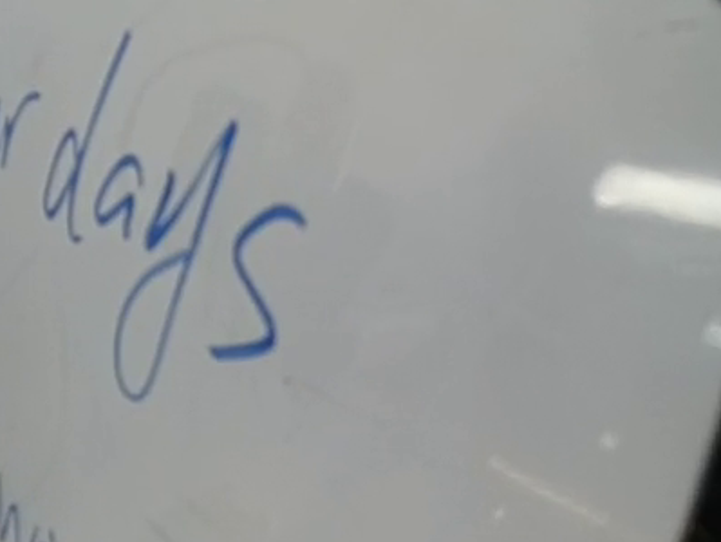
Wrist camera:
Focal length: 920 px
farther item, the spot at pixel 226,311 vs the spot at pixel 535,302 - the spot at pixel 226,311
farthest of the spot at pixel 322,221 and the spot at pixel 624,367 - the spot at pixel 322,221
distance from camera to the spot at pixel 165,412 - 15 cm
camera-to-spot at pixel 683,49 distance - 8 cm
